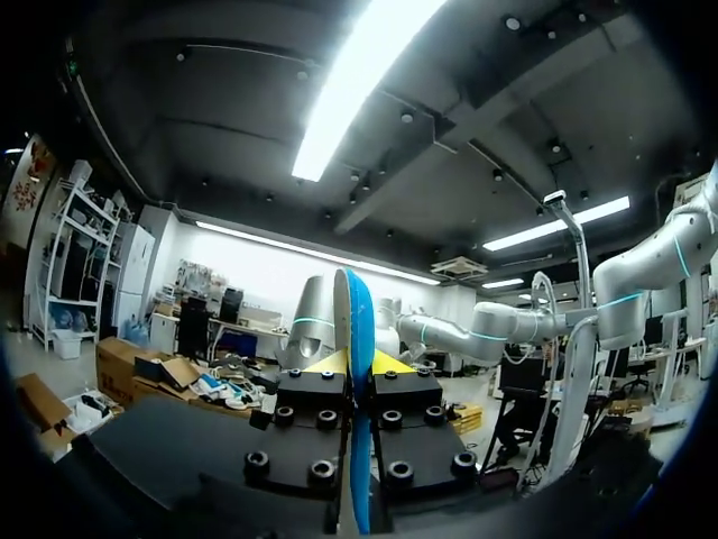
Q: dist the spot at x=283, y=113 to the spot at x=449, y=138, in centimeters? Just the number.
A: 196.7
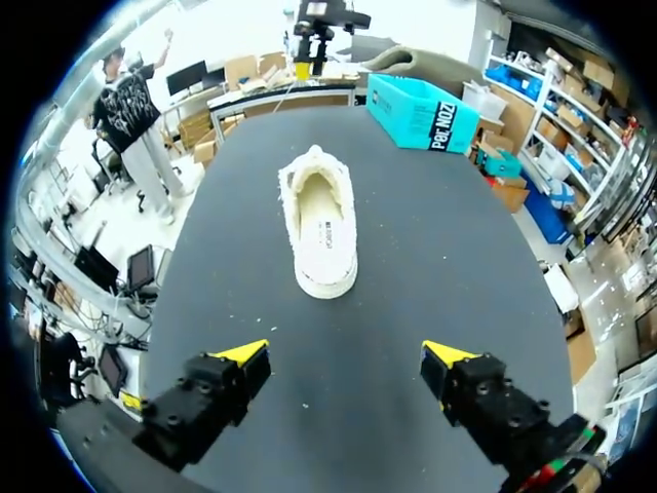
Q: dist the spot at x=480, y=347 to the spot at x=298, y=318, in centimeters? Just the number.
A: 24.1
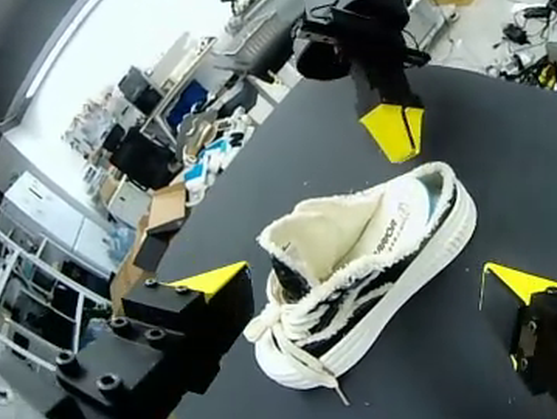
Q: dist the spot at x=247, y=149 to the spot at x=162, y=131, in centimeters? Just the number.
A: 388.2
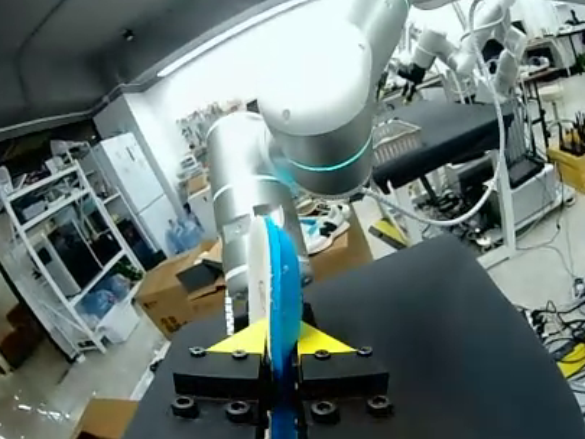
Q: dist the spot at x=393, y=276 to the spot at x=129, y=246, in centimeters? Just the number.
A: 365.3
